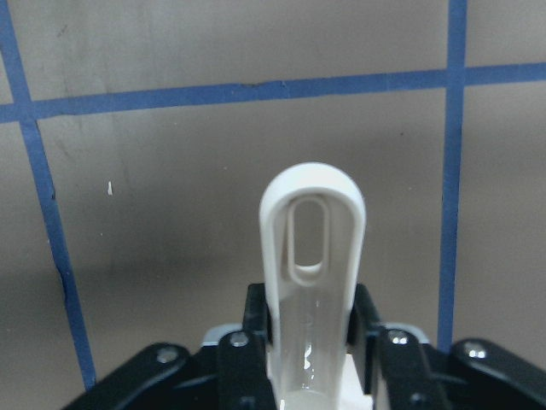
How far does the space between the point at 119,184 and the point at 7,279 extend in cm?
9.9

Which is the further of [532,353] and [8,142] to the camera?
[532,353]

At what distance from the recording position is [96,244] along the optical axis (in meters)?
0.244

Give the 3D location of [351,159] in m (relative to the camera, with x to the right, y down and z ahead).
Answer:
(0.041, -0.026, 0.230)

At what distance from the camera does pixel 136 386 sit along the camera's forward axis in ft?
0.295

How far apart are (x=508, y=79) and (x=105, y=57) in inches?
8.68

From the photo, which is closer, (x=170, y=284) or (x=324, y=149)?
(x=324, y=149)

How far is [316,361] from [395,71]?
0.155m

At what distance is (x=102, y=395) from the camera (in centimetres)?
8.7

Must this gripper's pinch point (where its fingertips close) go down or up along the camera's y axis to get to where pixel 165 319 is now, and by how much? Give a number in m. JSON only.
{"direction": "down", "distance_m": 0.035}

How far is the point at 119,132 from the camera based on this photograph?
22.6 centimetres

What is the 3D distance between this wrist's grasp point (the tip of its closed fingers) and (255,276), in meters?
0.094

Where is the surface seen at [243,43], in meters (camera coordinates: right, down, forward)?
(-0.019, -0.086, 0.214)

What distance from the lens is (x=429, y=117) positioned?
0.734 ft

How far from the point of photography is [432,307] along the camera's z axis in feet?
0.837

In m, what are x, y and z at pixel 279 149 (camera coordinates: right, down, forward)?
(0.000, -0.032, 0.228)

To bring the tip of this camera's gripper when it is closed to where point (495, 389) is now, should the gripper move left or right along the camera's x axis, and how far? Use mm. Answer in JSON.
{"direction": "right", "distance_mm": 39}

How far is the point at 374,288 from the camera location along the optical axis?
0.825 ft

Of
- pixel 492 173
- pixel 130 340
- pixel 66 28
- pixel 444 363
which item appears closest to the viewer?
pixel 444 363

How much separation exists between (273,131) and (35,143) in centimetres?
13.6

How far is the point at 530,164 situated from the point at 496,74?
0.056 metres

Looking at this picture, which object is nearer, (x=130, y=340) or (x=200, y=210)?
(x=200, y=210)

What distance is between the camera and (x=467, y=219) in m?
0.239

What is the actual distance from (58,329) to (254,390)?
23.1 centimetres

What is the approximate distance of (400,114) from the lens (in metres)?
0.223

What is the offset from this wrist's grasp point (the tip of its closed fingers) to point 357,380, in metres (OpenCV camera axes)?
(0.030, 0.055, 0.053)

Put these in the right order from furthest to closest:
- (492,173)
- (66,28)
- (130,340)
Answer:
(130,340) > (492,173) > (66,28)
